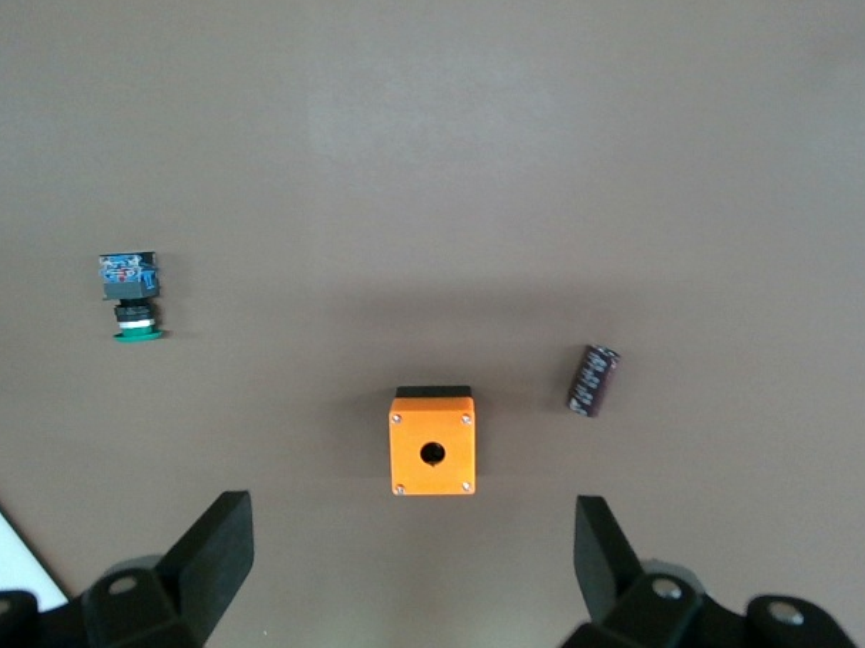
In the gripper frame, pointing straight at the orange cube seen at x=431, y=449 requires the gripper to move down.
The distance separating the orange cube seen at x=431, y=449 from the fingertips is 333mm.
